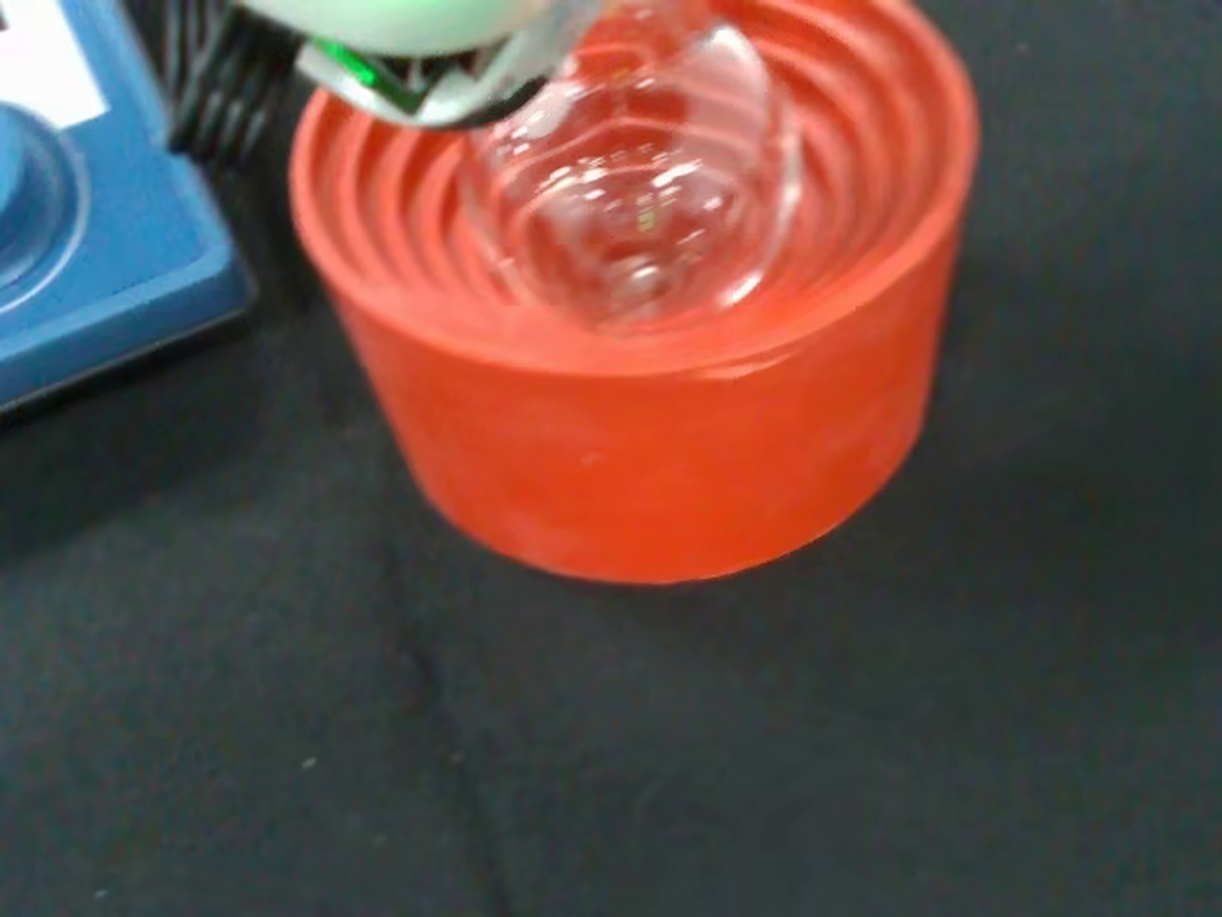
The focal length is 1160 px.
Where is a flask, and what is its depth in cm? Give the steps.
Position in the image: (642, 165)
Edges: (537, 294), (767, 67)
Apparent size = √((767 - 537)² + (294 - 67)²) = 323 px
Physical size ≈ 4.5 cm
Depth = focal length · physical size / apparent size = 1160 · 4.5 / 323 = 16.2 cm
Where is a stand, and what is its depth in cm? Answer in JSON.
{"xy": [669, 459], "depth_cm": 15.0}
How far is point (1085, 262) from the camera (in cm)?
20.8
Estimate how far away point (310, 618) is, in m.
0.178
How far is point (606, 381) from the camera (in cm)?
13.7
